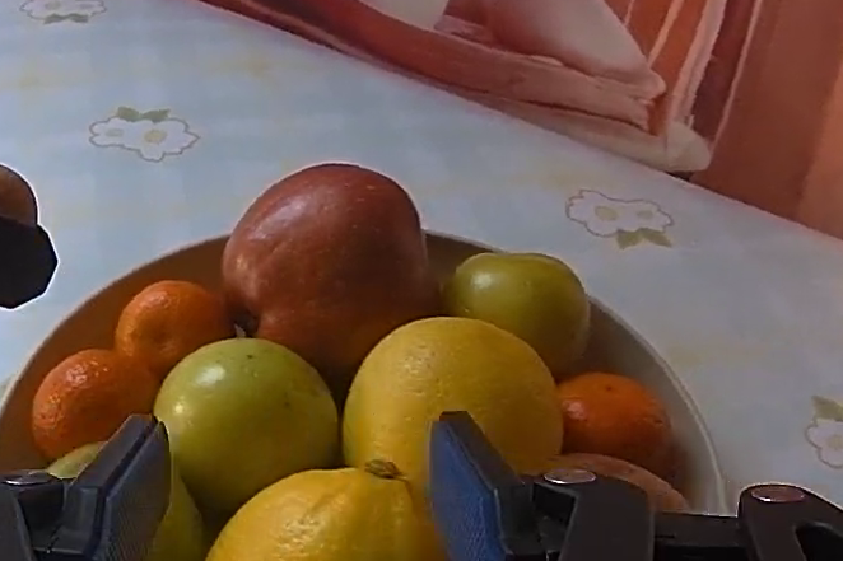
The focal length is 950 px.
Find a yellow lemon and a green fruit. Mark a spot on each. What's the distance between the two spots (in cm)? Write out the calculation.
Yellow lemon: pixel (445, 364), depth ≈ 21.7 cm
Green fruit: pixel (247, 415), depth ≈ 21.8 cm
Difference in the image plane ≈ 4.7 cm
Depth difference = 21.8 − 21.7 = 0.1 cm
Total distance = √(difference in the image plane² + depth difference²) = √(4.7² + 0.1²) = 4.7 cm
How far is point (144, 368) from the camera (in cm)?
25.1
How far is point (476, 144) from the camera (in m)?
0.41
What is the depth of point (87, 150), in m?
0.39
